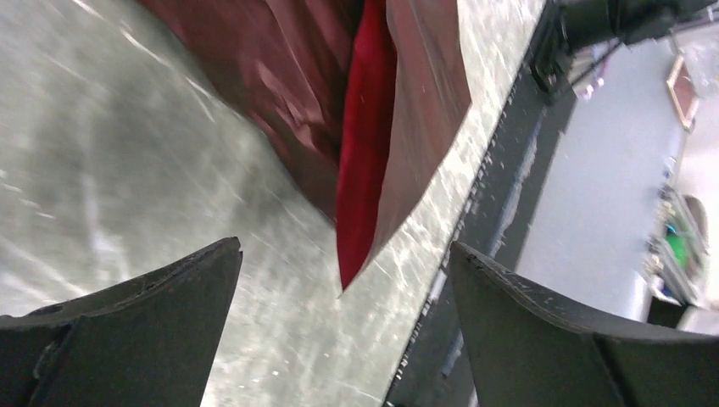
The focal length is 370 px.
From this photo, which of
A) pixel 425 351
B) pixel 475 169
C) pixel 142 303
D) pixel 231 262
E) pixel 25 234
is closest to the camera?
pixel 142 303

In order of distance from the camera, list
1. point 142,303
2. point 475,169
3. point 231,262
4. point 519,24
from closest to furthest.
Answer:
1. point 142,303
2. point 231,262
3. point 475,169
4. point 519,24

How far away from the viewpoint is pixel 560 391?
2.66 inches

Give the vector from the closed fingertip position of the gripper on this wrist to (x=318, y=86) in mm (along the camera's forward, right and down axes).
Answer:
(62, -17, -87)

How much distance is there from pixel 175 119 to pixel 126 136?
3.0 centimetres

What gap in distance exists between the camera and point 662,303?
85.0 cm

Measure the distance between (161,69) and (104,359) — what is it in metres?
0.21

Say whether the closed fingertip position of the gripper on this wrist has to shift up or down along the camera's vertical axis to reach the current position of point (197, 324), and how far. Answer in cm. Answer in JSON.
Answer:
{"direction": "down", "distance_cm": 1.8}

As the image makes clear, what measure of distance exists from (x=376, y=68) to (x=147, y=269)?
0.615 feet

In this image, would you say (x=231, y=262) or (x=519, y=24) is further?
(x=519, y=24)

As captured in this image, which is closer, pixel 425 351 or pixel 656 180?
pixel 425 351

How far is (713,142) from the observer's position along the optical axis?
0.93m

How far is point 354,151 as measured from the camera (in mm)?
219

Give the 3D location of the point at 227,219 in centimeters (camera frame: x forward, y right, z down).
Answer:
(25.2, -9.0, 0.9)

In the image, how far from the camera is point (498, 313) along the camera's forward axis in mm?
97

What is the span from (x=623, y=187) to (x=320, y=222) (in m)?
0.59

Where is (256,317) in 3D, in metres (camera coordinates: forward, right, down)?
(0.266, -0.074, 0.081)

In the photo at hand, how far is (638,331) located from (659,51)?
2.925ft

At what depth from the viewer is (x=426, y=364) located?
0.36m

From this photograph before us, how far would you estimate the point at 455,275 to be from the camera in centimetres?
13.9

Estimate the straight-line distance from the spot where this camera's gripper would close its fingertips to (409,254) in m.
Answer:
0.21

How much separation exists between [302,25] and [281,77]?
0.03 m

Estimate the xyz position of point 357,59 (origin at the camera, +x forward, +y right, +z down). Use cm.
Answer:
(22.2, -0.1, -8.9)

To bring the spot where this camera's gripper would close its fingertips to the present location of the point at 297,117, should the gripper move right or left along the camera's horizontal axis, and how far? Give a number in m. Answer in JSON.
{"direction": "left", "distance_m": 0.029}

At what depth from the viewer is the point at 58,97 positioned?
19.8cm

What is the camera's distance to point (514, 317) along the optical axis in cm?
8.7

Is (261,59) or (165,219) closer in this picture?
(261,59)
